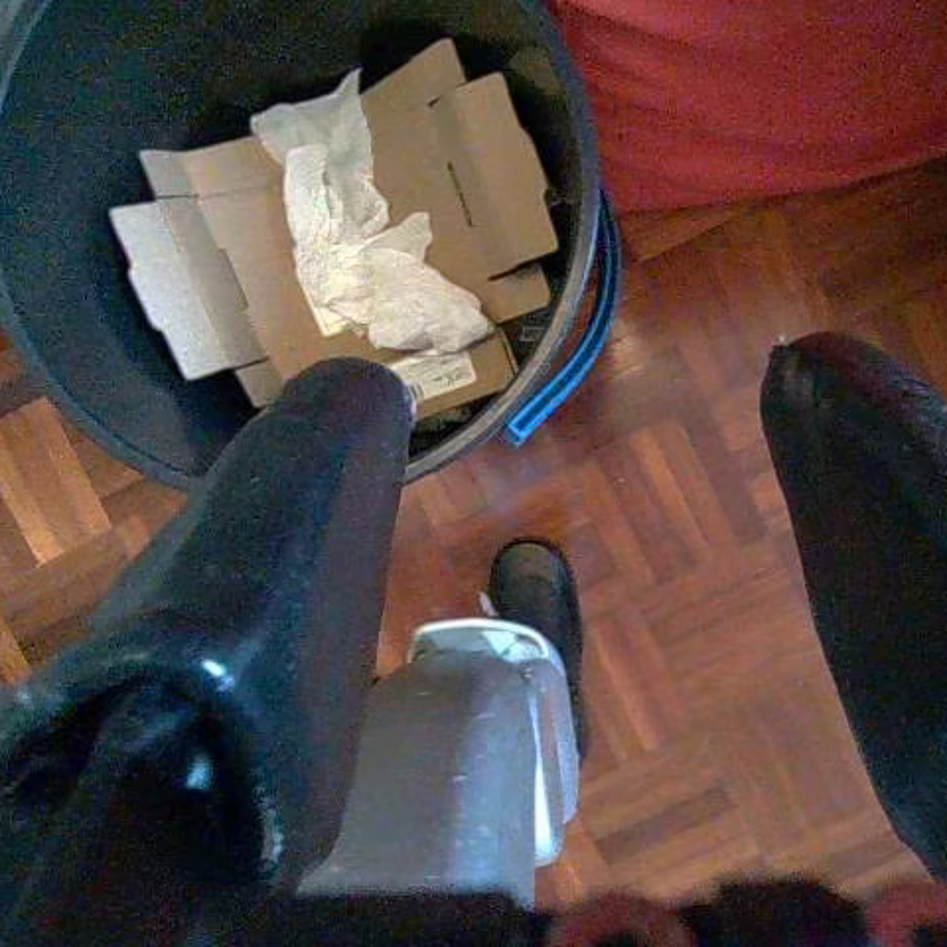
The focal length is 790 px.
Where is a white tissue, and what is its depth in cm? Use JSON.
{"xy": [365, 277], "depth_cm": 48.4}
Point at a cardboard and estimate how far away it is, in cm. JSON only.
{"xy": [456, 158], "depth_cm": 42.8}
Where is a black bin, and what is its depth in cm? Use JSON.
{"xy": [97, 79], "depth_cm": 40.0}
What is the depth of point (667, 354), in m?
0.631
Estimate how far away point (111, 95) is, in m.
0.412
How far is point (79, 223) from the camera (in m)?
0.426
